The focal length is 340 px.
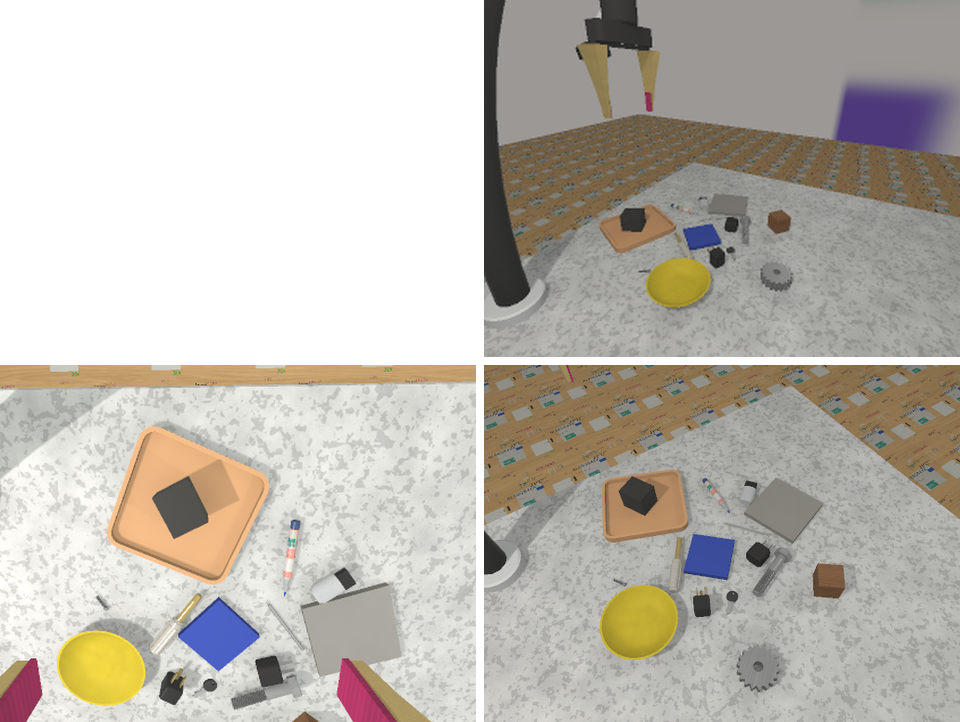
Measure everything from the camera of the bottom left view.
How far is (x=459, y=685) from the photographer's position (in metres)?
0.487

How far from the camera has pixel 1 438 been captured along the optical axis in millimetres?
339

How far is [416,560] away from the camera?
42.9 centimetres

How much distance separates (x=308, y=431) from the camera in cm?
37.4

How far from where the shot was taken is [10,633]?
0.403 metres

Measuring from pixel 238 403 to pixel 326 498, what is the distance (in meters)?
0.142

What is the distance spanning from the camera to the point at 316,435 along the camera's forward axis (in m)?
0.376

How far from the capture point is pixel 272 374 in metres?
1.170

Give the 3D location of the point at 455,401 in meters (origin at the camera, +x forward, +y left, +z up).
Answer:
(0.382, -0.215, 0.141)

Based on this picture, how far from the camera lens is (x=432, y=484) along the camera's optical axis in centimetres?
40.4

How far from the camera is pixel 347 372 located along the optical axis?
1.196 metres

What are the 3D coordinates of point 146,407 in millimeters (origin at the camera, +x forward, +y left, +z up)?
(348, 98, 142)

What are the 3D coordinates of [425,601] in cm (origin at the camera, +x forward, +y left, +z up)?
(44.6, -22.3, -7.1)

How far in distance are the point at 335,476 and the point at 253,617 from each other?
191 mm
